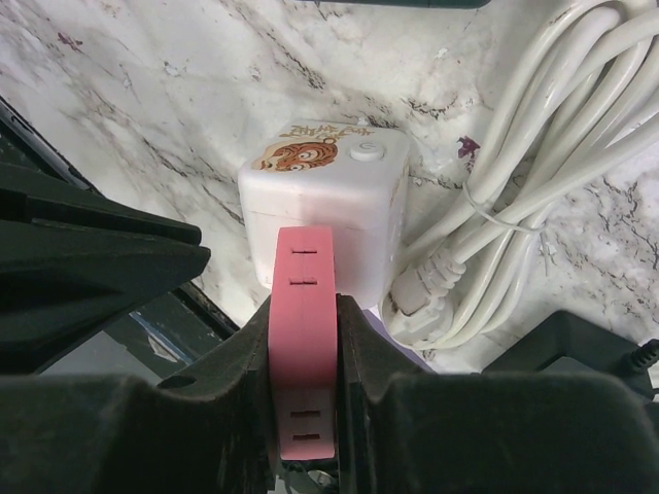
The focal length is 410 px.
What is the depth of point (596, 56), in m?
0.118
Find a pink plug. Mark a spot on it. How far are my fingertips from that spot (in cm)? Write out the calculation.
Where the fingertips would meet: at (316, 302), depth ≈ 14.9 cm
Pink plug: at (302, 262), depth ≈ 12.1 cm
Ahead = object depth - fingertip depth = 12.1 - 14.9 = -2.8 cm
Right of the fingertips ≈ -0.3 cm
Down from the fingertips ≈ -1.6 cm
Distance = √(ahead² + right² + down²) = √((-2.8)² + (-0.3)² + (-1.6)²) = 3.2 cm
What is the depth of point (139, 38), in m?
0.186
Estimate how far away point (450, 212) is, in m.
0.173
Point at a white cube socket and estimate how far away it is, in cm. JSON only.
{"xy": [330, 189], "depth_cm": 13.5}
